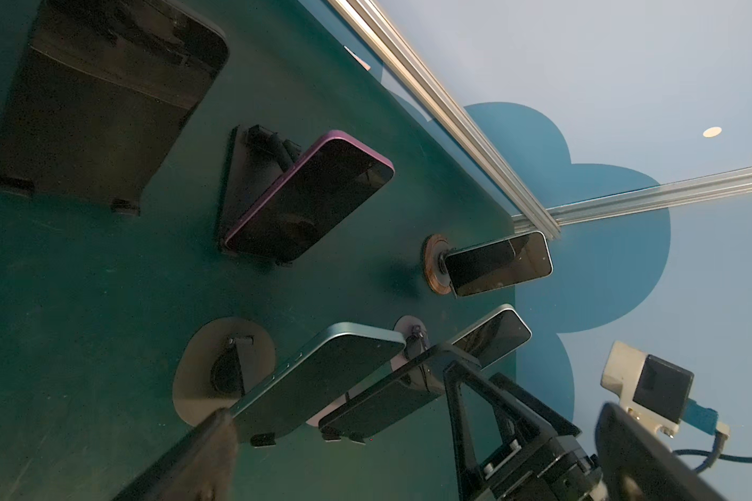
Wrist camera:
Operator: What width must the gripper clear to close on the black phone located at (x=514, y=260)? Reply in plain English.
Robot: Measured across, the black phone located at (x=514, y=260) comes to 6.8 cm.
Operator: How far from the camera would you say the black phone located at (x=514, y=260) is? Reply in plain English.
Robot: Measured from the camera, the black phone located at (x=514, y=260) is 49.6 cm away.
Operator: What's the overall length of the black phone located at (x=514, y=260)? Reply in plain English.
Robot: The length of the black phone located at (x=514, y=260) is about 14.1 cm.
